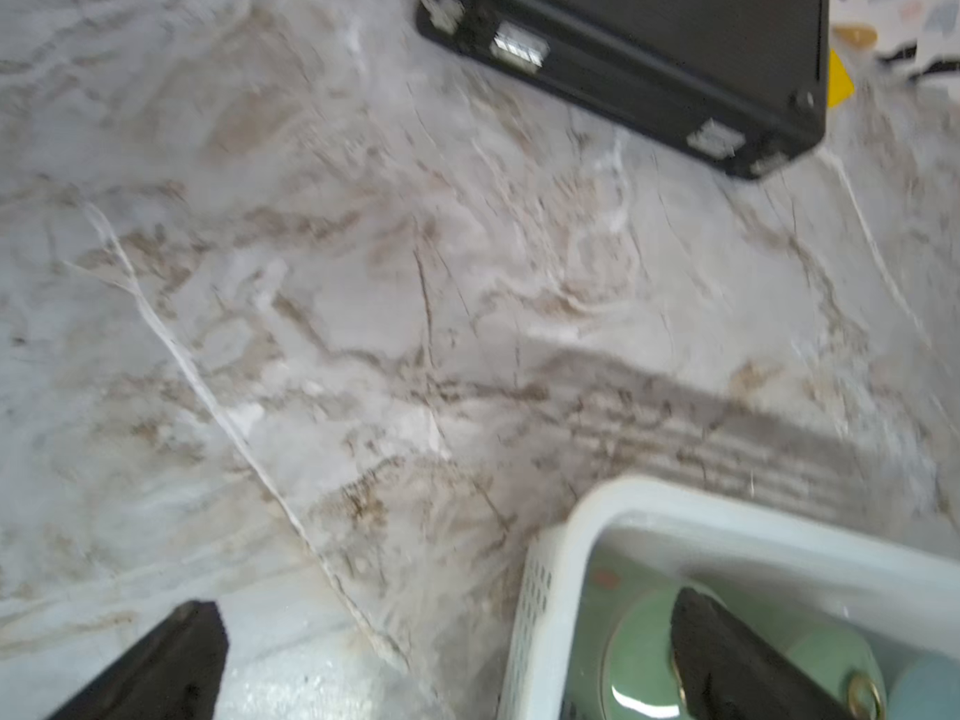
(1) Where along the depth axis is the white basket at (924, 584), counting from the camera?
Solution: 24.8 centimeters
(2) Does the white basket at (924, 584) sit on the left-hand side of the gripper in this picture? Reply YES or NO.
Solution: NO
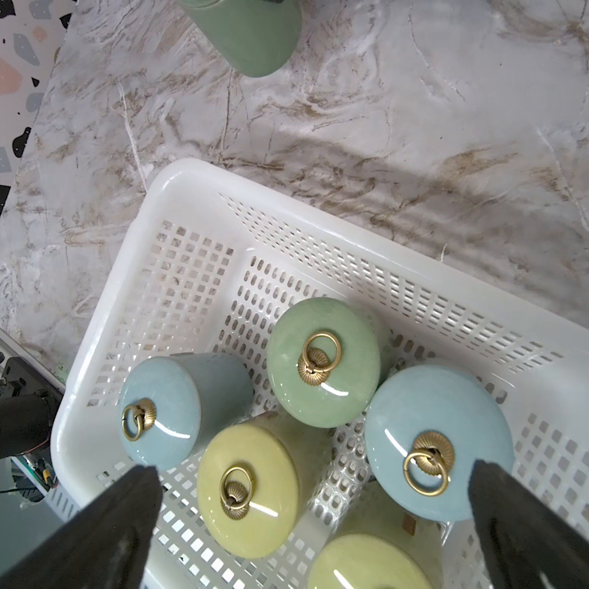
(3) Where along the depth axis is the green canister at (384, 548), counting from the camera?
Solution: 19.2 centimeters
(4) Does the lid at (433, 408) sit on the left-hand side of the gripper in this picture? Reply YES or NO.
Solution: NO
